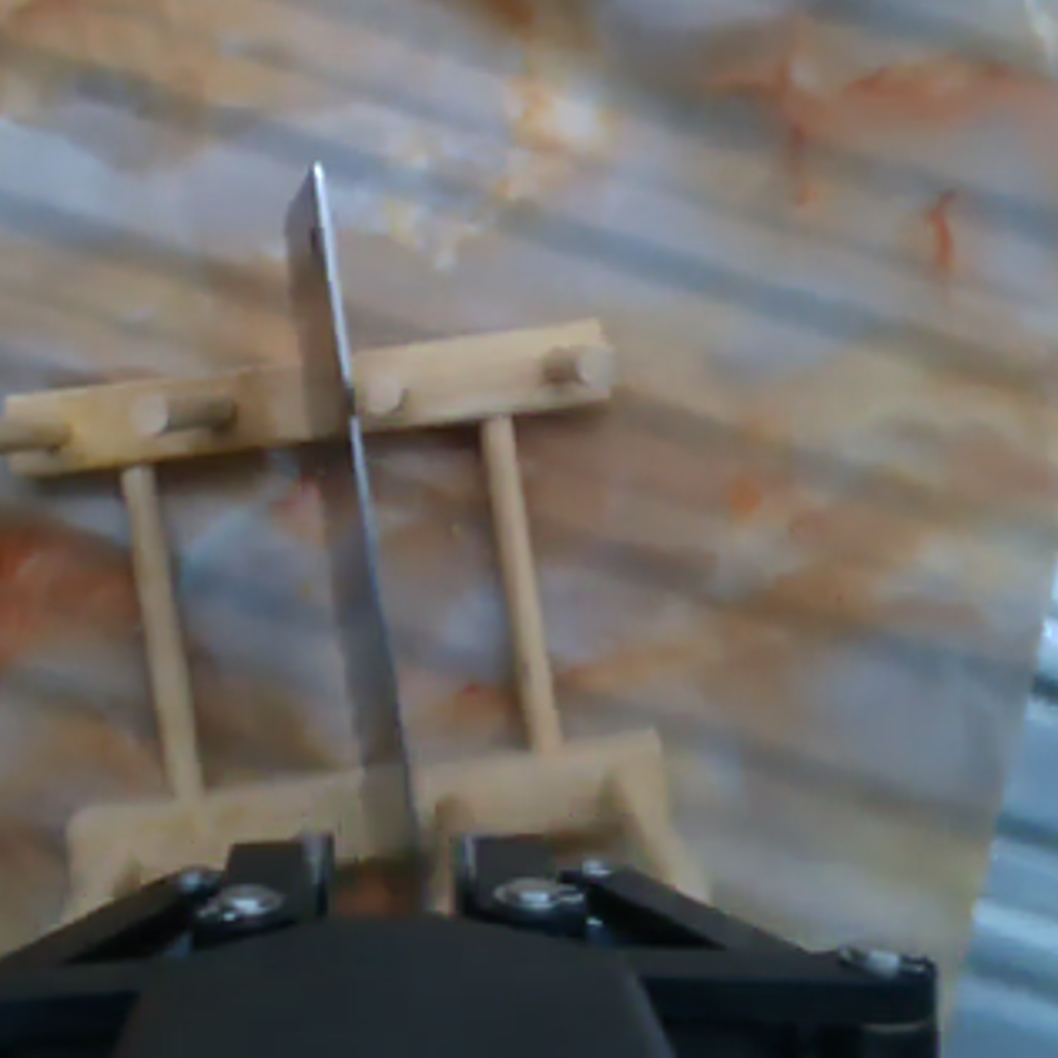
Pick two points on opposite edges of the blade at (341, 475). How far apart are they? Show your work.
Real span ~ 17.0 cm
Endpoints: (301, 191), (394, 847)
Apparent span = sqrt((394 - 301)**2 + (847 - 191)**2) = 663 px
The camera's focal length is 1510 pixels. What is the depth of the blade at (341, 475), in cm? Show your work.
Depth = focal length * real span / apparent span = 1510 * 17.0 / 663 = 38.7 cm
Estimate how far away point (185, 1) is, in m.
0.391
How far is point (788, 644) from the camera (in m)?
0.396
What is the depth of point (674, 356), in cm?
39.3
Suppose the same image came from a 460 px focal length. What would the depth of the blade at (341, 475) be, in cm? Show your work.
Depth = focal length * real span / apparent span = 460 * 17.0 / 663 = 11.8 cm
